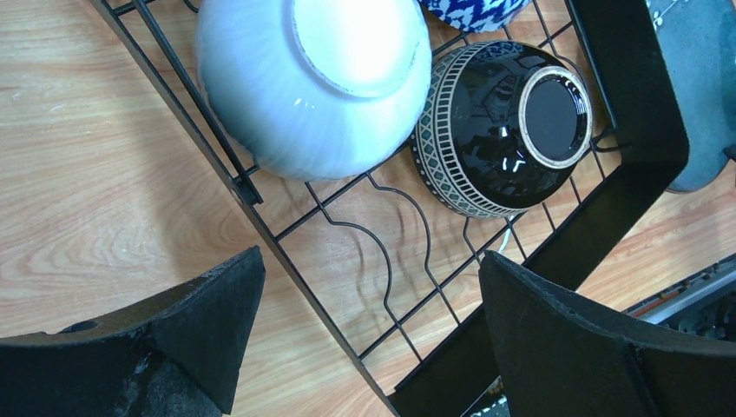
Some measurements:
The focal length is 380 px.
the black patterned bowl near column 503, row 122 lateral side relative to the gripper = right
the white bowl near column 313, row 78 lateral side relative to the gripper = left
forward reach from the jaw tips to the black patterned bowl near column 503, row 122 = 0.074 m
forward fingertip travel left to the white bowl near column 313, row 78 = 0.048 m
